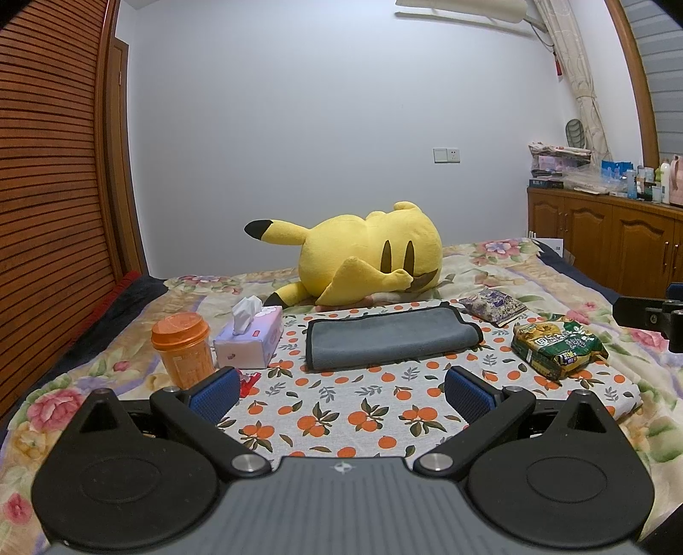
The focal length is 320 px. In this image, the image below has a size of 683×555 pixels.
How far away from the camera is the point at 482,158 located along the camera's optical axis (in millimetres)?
1733

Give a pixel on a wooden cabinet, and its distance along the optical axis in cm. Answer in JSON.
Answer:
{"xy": [605, 238], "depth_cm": 114.8}

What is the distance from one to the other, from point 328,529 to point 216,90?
6.832ft

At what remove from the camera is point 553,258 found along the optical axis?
3.239 feet

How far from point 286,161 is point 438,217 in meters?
0.968

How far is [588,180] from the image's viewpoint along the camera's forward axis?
1210mm

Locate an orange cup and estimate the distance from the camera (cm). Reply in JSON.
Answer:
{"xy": [184, 348], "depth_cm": 34.9}

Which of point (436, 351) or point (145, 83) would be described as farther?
point (145, 83)

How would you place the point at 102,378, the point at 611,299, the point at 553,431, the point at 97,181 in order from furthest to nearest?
the point at 97,181
the point at 611,299
the point at 102,378
the point at 553,431

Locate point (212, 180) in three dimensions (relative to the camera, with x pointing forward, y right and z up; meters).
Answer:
(1.692, -0.785, 0.679)

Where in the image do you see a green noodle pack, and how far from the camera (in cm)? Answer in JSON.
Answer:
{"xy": [555, 348], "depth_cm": 39.9}

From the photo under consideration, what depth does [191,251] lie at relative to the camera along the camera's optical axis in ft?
5.976

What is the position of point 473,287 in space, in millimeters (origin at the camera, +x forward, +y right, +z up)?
(833, 357, 19)

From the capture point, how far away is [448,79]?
61.59 inches

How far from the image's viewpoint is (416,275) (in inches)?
31.36

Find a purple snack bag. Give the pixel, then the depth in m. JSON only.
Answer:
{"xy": [490, 305], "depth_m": 0.603}

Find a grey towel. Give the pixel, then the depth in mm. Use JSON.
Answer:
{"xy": [386, 339], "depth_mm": 546}

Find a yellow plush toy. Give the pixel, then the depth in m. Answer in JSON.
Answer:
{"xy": [363, 255], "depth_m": 0.780}

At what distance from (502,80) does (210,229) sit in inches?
83.92

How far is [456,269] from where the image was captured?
98.5 centimetres

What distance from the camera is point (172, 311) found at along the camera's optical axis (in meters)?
0.779

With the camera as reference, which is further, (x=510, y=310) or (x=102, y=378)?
(x=510, y=310)

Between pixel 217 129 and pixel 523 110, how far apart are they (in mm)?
1970
